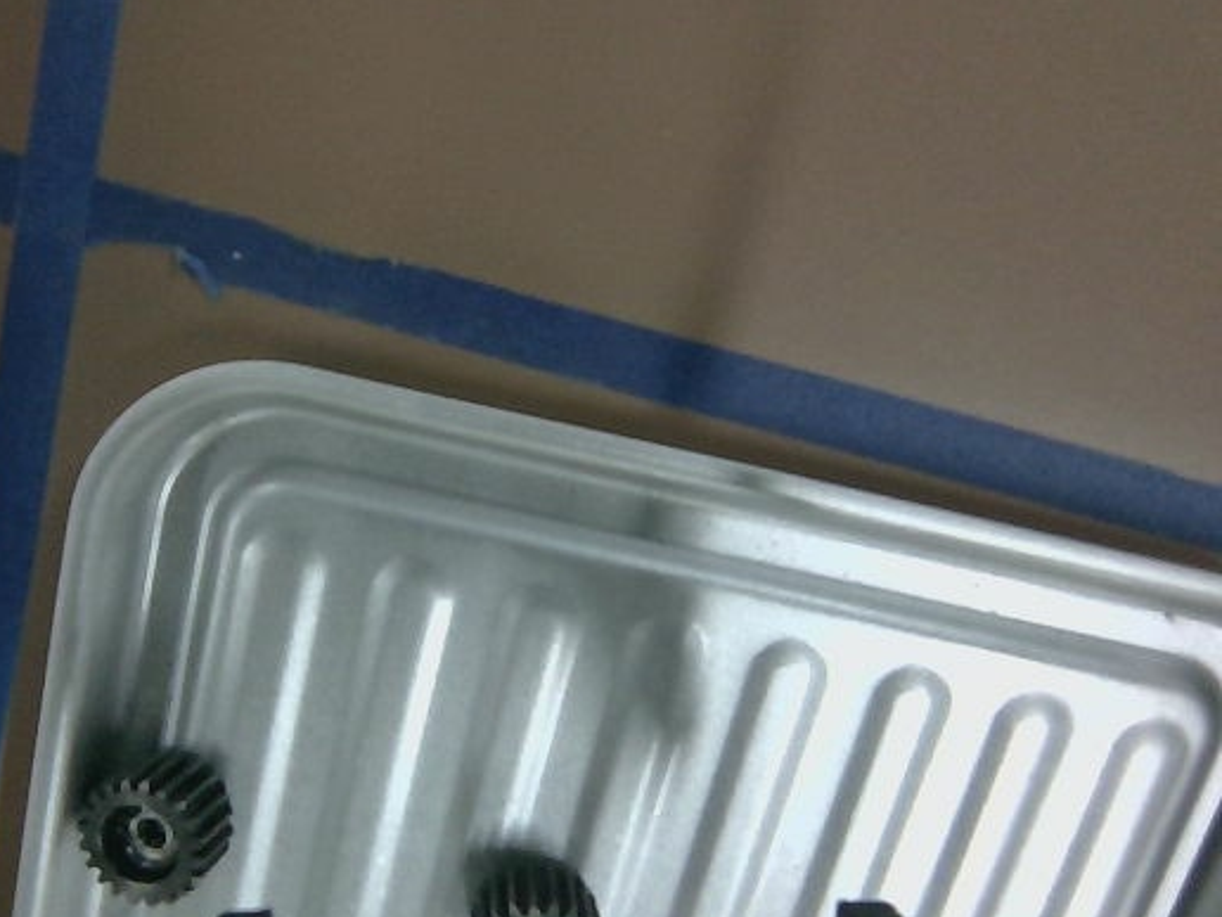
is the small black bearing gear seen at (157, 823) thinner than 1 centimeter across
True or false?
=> False
